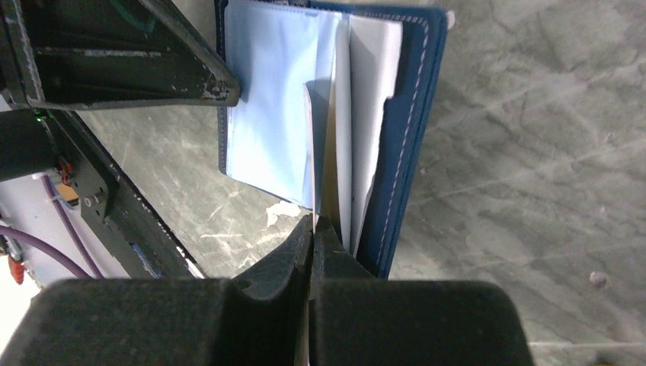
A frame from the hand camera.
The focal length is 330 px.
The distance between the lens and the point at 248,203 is 21.7 cm.
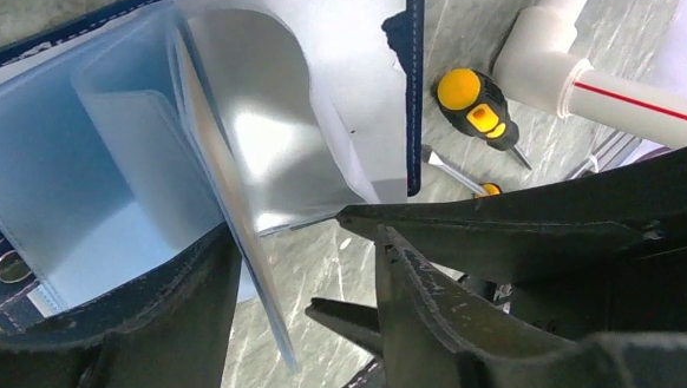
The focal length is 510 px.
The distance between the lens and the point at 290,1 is 15.1 cm.
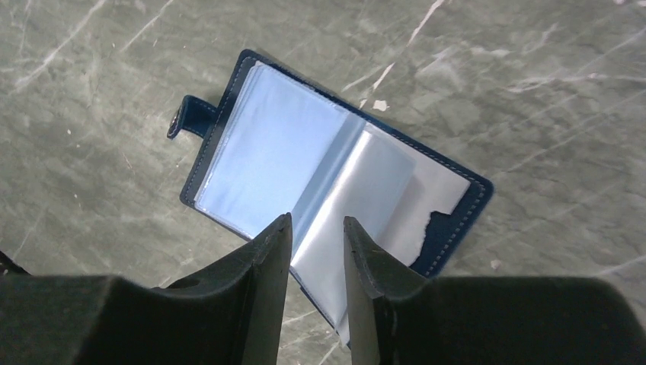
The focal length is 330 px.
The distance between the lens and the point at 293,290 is 21.2 cm.
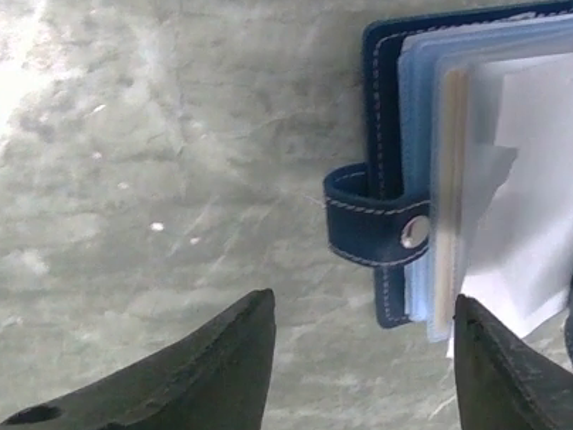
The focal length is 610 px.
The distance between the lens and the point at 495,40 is 14.4 cm.
